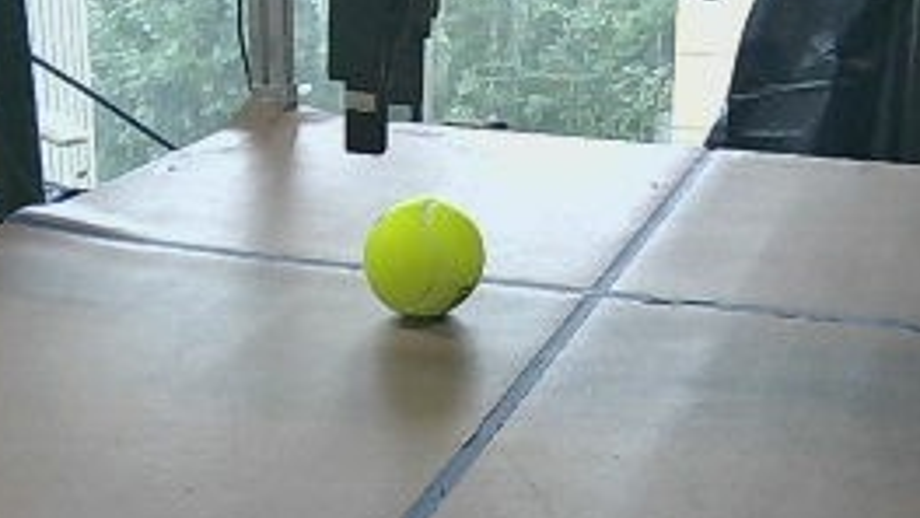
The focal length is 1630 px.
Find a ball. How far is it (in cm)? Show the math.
Pixel: (425, 243)
Opposite edges: (380, 300), (466, 213)
Span in pixels = √((466 - 380)² + (300 - 213)²) = 122 px
Actual span ≈ 6.8 cm
Depth = focal length × actual span / span in pixels = 1630 × 6.8 / 122 = 90.9 cm
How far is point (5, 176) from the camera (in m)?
1.23
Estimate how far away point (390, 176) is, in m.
1.23
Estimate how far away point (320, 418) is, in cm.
77.9
